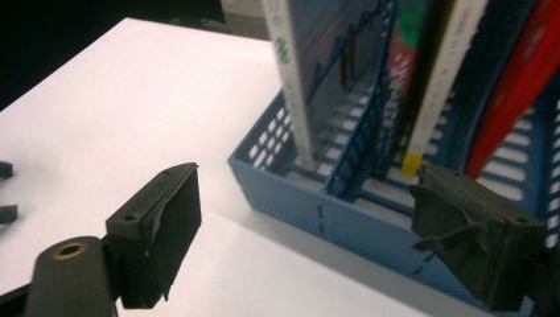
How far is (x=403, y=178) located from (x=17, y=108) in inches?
24.25

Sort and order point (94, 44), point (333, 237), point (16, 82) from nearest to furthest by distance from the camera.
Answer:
point (333, 237) < point (94, 44) < point (16, 82)

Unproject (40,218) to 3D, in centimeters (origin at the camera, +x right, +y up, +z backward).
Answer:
(-29.2, -7.3, -34.8)

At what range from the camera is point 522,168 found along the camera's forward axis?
0.284m

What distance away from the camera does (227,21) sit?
5.999ft

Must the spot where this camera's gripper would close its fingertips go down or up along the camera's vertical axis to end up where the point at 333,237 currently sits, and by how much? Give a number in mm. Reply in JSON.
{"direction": "down", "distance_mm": 64}

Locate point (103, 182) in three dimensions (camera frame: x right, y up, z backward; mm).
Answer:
(-224, -31, -363)

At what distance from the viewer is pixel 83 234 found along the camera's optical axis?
0.330 meters

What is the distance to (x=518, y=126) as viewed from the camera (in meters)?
0.315

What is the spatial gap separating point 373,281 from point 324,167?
0.416 ft

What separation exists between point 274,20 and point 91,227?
30.7 cm

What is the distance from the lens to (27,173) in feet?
1.298

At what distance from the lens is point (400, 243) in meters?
0.204

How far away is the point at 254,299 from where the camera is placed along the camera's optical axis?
10.15 inches

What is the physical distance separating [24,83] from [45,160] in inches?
30.39

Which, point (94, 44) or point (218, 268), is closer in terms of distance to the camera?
point (218, 268)

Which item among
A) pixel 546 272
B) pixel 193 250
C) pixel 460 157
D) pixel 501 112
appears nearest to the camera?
pixel 546 272

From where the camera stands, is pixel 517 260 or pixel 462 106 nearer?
pixel 517 260

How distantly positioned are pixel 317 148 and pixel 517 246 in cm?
24.1

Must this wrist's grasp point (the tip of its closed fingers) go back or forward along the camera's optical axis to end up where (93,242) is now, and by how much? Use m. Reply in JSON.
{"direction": "back", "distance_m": 0.050}

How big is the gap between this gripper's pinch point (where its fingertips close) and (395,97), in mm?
134

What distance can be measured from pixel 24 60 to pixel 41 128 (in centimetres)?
70.9

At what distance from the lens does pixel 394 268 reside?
24.7 centimetres

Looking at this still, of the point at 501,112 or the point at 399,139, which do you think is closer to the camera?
the point at 501,112

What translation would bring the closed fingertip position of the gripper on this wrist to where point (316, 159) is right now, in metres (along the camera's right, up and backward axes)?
(0.031, 0.006, -0.197)

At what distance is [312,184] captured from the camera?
0.314 metres

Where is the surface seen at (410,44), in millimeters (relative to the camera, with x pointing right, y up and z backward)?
(81, 71, -176)
